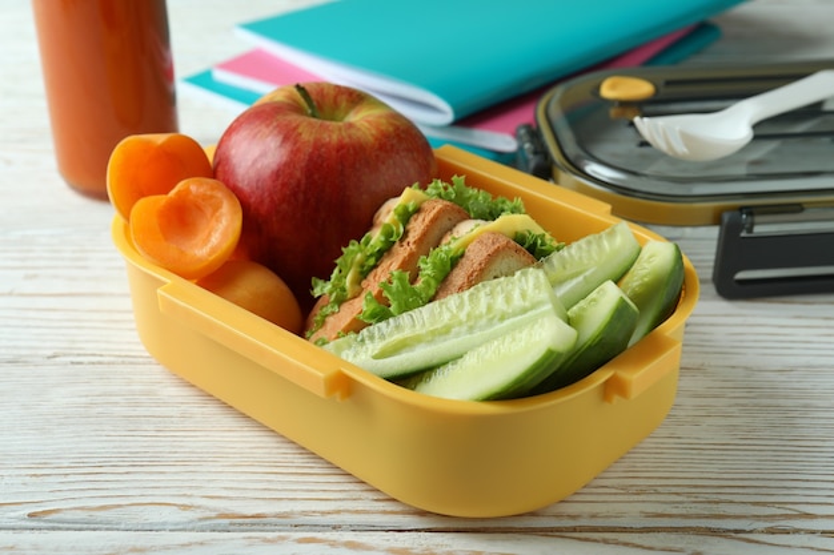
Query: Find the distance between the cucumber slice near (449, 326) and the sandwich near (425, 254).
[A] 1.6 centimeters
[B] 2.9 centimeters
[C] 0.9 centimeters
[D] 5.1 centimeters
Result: D
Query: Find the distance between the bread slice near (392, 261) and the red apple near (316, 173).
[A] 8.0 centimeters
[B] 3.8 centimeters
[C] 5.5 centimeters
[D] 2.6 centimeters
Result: C
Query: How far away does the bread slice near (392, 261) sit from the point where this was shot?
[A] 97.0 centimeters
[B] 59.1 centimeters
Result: B
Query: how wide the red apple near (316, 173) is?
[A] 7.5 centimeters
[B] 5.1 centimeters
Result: A
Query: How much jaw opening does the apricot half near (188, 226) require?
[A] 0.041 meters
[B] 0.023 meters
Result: A
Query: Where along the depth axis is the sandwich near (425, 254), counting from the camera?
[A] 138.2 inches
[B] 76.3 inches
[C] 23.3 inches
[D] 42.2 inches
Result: C
